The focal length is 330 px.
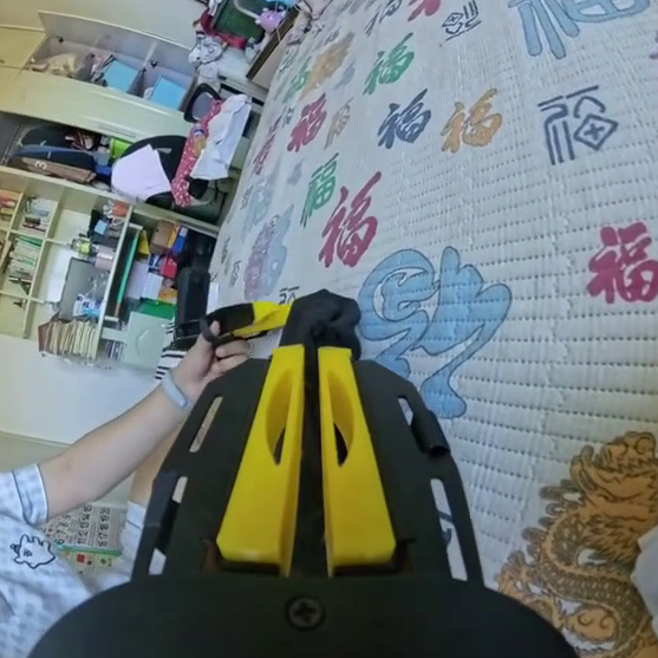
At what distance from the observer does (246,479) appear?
0.224 ft

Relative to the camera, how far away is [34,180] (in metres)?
1.941

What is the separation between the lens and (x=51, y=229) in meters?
2.439

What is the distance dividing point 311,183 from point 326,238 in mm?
175

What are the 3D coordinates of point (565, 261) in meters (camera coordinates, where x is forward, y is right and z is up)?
(0.205, 0.171, 0.052)

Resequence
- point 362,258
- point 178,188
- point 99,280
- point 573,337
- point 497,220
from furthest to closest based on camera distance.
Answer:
1. point 99,280
2. point 178,188
3. point 362,258
4. point 497,220
5. point 573,337

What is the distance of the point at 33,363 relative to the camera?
2.396m

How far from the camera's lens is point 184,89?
8.475 ft

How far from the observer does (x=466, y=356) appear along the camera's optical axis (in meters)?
0.260

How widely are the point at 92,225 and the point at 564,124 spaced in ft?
11.546

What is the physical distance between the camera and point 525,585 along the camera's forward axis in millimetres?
159

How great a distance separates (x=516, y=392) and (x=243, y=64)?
2.693 metres

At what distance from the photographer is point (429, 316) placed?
30.2cm

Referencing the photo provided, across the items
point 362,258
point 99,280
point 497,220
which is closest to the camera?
point 497,220

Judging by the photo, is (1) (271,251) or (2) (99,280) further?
(2) (99,280)

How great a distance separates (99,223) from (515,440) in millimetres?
3416

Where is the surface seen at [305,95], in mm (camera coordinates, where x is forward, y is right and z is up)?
(789, -54, 643)

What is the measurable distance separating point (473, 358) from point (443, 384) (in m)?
0.035

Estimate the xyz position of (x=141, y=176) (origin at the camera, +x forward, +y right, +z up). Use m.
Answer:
(1.867, -1.222, 1.042)

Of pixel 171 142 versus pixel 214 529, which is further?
pixel 171 142

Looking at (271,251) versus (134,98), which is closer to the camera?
(271,251)

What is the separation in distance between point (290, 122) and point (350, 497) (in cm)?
98.2

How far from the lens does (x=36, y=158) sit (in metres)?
1.896
